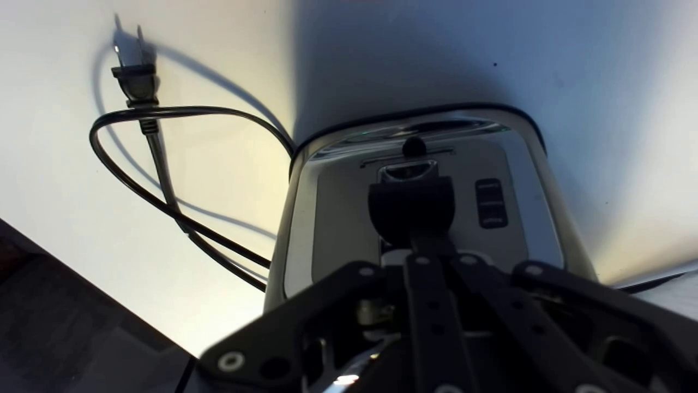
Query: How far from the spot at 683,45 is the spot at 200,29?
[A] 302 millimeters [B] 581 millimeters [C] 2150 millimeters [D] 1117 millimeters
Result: A
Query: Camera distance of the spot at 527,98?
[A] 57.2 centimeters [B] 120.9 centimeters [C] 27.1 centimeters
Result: C
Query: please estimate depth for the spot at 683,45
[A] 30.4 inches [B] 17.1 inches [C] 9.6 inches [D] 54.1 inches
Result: C
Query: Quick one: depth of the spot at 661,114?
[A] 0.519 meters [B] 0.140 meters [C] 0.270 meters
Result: C
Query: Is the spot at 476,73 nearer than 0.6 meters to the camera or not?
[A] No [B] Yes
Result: B
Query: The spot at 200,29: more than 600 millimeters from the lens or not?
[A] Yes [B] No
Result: B
